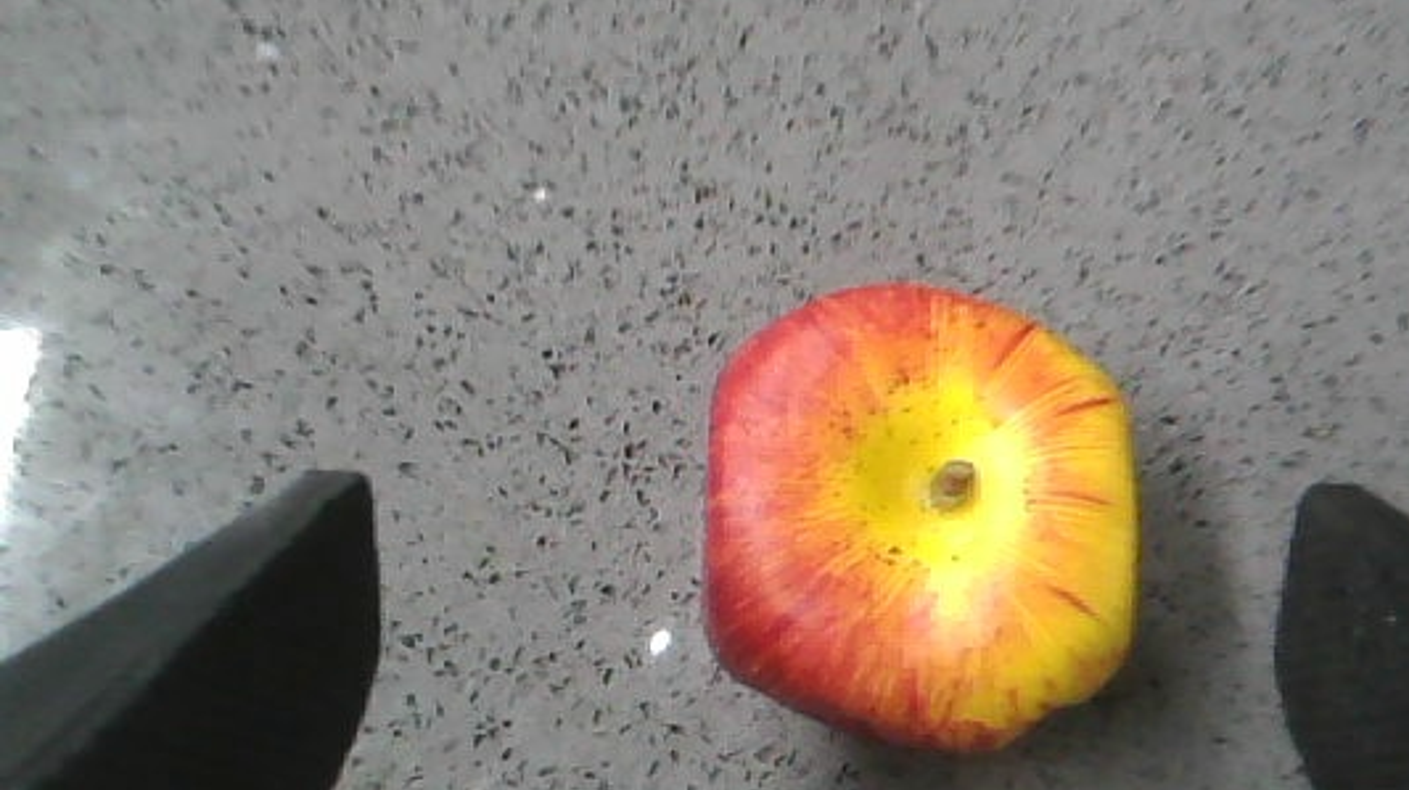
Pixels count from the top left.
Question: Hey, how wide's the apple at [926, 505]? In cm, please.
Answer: 5.7 cm.

